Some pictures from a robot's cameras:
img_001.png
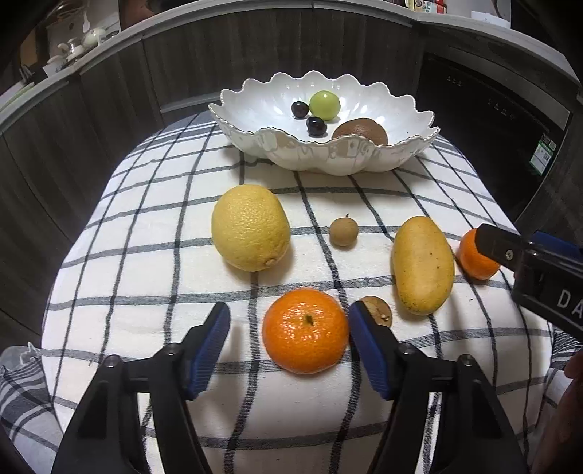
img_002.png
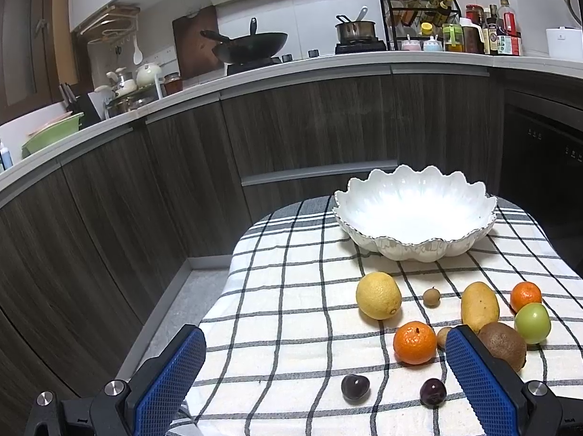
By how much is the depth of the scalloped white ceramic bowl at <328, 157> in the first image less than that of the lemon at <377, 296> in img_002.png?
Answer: 6.1 inches
